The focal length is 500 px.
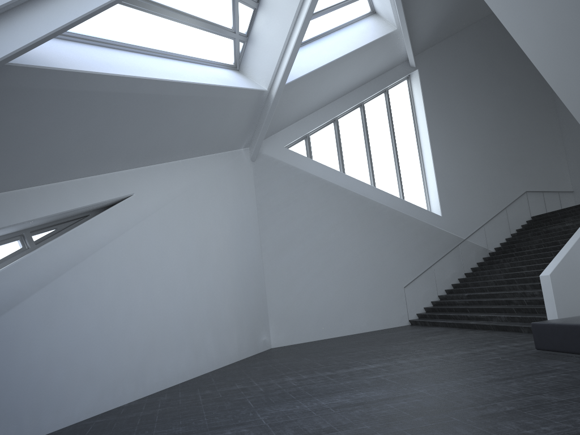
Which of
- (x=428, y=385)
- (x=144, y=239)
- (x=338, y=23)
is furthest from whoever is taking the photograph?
(x=338, y=23)

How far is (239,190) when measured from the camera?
1403cm

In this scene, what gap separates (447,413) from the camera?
5446 mm

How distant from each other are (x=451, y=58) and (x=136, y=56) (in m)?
15.4

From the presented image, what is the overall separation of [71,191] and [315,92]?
9.57 metres

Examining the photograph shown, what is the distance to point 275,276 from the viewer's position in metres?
15.0

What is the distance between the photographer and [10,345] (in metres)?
6.32

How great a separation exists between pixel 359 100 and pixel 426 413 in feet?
45.6

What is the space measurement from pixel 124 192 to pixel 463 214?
45.8ft

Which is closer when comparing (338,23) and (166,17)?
(166,17)

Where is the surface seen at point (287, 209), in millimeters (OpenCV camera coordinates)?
(-79, -237, 15592)

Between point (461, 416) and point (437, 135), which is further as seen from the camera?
point (437, 135)

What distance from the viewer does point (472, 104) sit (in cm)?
2080

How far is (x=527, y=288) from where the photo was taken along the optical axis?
13.9m

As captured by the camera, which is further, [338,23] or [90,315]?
[338,23]

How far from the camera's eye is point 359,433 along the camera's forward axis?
5.08 metres

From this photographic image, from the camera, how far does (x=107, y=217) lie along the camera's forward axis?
863 cm

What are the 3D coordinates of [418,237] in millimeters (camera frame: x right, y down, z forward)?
(4594, 700, 17987)

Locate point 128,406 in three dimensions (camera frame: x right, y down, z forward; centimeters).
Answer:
(-257, 300, 797)

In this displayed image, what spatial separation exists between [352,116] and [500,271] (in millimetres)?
7422

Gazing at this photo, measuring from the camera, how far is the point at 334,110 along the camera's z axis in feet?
56.5

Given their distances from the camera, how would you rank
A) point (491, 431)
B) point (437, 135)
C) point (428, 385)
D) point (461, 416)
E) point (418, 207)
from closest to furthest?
1. point (491, 431)
2. point (461, 416)
3. point (428, 385)
4. point (418, 207)
5. point (437, 135)

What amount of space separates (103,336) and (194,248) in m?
3.50
